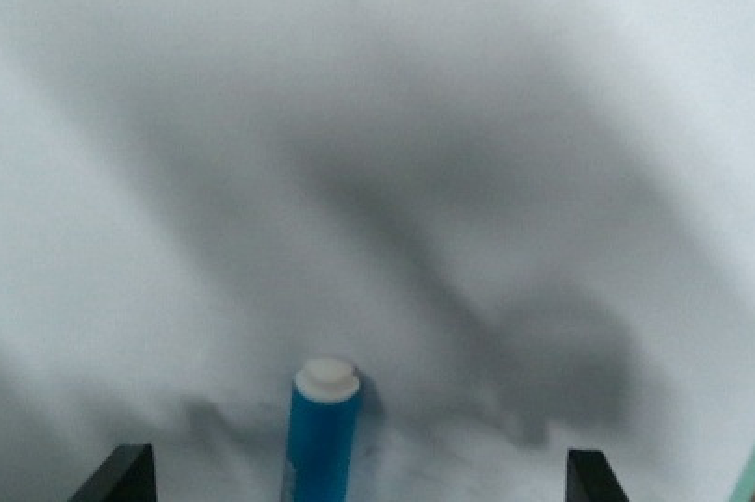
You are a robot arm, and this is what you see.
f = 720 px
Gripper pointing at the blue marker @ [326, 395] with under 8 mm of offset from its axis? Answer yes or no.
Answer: No
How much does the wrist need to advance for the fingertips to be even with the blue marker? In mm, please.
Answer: About 6 mm
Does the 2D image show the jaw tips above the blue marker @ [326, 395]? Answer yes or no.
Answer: No
